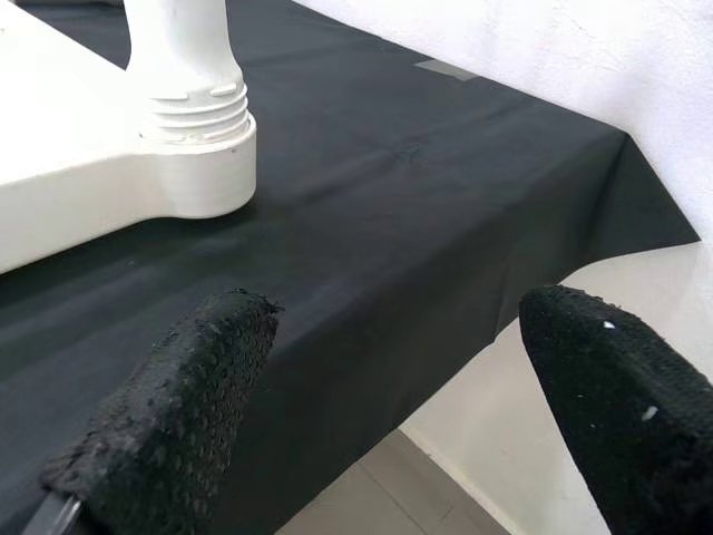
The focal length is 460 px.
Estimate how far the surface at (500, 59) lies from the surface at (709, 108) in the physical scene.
17.8 cm
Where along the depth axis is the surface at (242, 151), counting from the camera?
21.6 cm
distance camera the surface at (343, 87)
38.8 cm
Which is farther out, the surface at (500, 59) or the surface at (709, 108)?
The surface at (500, 59)
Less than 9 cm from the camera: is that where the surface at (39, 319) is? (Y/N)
N
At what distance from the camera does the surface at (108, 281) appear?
18.8 cm
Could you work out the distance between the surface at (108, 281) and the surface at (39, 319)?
2.8 cm
